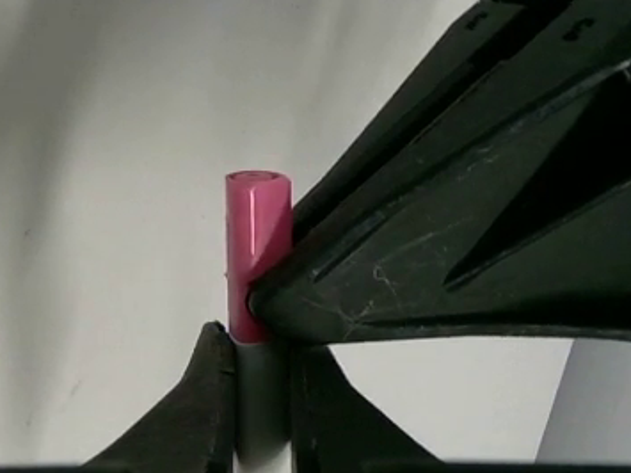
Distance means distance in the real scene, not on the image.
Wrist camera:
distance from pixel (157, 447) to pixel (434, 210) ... 6.3 centimeters.
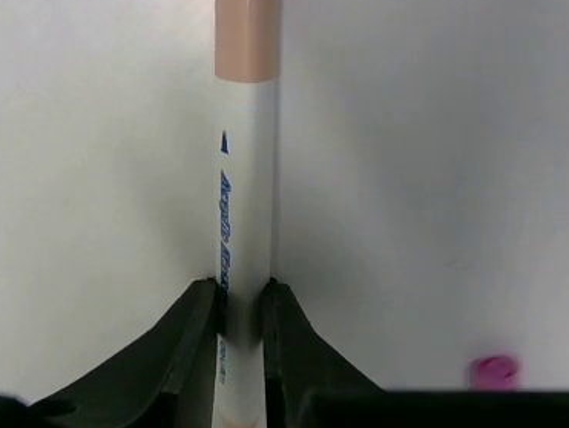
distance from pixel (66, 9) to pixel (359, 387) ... 9.7 centimeters.
